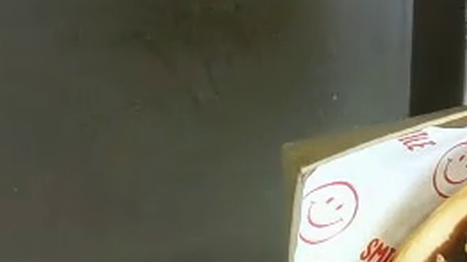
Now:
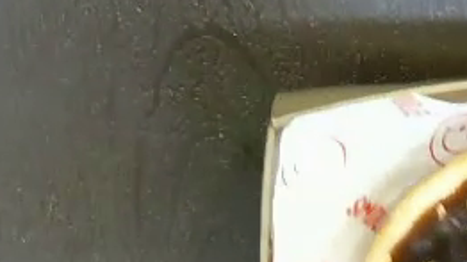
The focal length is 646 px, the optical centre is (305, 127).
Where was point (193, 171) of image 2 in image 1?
[127, 126]
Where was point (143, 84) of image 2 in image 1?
[93, 70]
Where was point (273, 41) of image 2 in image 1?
[171, 37]
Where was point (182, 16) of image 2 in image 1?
[115, 25]
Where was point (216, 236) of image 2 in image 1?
[145, 171]
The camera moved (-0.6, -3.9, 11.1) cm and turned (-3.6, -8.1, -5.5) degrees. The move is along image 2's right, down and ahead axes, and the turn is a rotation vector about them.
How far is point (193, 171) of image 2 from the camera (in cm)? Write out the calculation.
Match in image 1: (127, 126)
Lens distortion: too large to triangulate
Depth ≈ 19.4 cm
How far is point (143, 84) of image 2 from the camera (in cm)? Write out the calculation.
Match in image 1: (93, 70)
Lens distortion: too large to triangulate
Depth ≈ 18.1 cm
